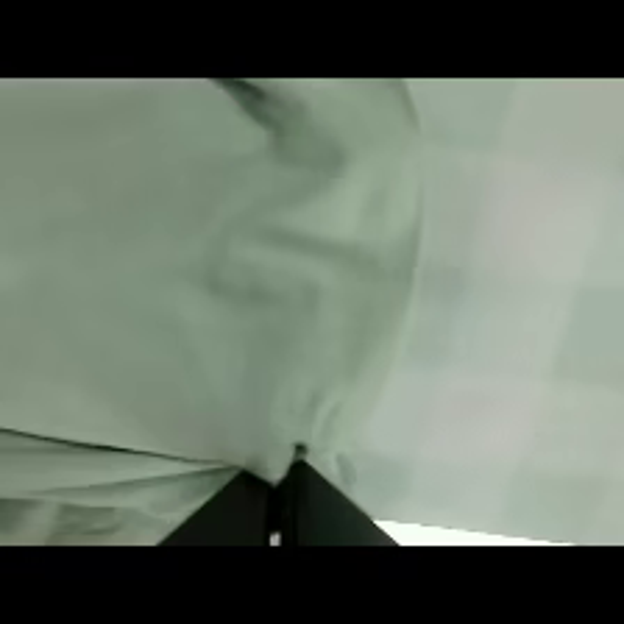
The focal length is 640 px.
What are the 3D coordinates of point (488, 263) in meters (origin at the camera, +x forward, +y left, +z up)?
(0.236, -0.081, 0.031)

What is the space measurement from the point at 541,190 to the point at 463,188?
28 millimetres

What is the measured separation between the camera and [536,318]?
0.25m

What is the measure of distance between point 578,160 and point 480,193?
3.4cm

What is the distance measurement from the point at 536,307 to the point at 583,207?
0.130ft

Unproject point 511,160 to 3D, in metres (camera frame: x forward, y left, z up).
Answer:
(0.219, -0.083, 0.064)

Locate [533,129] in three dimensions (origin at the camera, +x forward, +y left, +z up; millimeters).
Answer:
(215, -89, 73)

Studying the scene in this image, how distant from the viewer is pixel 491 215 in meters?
0.23

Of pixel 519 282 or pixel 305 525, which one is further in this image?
pixel 519 282

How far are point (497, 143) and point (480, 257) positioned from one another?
0.132ft

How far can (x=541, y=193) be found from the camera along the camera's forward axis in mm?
225

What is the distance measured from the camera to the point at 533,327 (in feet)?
0.82

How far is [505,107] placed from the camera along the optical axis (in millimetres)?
212

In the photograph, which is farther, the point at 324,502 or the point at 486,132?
the point at 486,132

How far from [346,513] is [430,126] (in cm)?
13.5

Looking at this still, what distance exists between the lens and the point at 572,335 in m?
0.25

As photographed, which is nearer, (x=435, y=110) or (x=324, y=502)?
(x=324, y=502)

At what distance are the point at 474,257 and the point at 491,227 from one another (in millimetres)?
12

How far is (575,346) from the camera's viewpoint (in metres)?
0.25

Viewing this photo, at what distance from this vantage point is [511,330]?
9.78 inches

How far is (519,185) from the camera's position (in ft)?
0.73
